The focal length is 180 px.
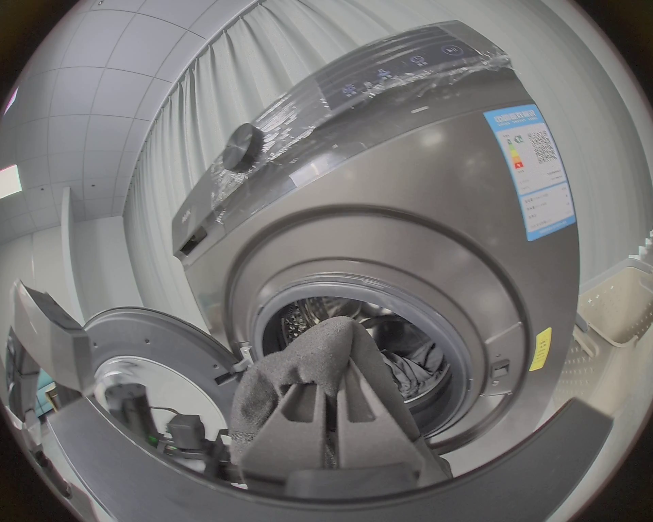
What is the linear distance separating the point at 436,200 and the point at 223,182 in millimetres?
245

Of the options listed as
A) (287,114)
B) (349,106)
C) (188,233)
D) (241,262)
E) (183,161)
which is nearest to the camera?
(349,106)

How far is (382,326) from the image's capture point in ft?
1.762

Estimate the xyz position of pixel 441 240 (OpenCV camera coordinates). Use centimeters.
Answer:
(9.5, -1.7, 13.1)

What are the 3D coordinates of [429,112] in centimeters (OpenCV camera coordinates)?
(8.2, -11.9, 10.3)

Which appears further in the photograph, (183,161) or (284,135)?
(183,161)

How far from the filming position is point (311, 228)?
18.1cm

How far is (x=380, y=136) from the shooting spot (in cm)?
12.4

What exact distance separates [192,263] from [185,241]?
4.9 centimetres

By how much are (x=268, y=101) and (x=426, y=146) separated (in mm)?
1028

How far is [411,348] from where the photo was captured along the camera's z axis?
49.6cm

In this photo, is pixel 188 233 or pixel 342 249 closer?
pixel 342 249

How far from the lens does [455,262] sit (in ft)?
0.429

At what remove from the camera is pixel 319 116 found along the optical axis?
0.134m

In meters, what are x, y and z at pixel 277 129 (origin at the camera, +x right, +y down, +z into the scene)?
(-0.053, -0.139, 0.158)

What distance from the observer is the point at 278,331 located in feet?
1.043

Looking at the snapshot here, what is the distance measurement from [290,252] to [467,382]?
0.254 m

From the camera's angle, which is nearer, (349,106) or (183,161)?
(349,106)

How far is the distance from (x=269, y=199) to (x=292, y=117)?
0.091 metres

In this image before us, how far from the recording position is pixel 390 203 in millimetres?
138

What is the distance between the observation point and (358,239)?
0.164 metres

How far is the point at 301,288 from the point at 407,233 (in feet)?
0.408

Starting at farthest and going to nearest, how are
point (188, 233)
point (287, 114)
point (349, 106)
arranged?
point (188, 233), point (287, 114), point (349, 106)
